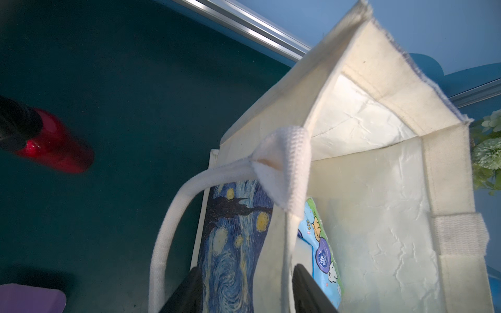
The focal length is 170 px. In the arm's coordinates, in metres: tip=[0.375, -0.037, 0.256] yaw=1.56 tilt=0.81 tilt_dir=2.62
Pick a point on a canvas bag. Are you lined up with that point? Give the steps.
Canvas bag: pixel (390, 190)
Where the gripper would land if lowered vertically: (248, 266)
Error right in the image ≈ 0.193 m
Error up in the image ≈ 0.046 m
Image right, in the arm's axes = (cos(yaw), sin(yaw)) = (cos(1.56), sin(1.56)) = (0.011, 1.000)
Image up, in the arm's axes = (-sin(yaw), cos(yaw)) = (-1.000, 0.011)
Move = error right × image right + error up × image up = 0.193 × (0.011, 1.000) + 0.046 × (-1.000, 0.011) = (-0.044, 0.194) m
Goal = tip + move = (0.375, -0.037) + (-0.044, 0.194) = (0.331, 0.157) m
Length of the move = √((-0.044)² + 0.194²) = 0.199 m
Lined up (within 0.02 m)? 0.199 ≥ 0.02, so no
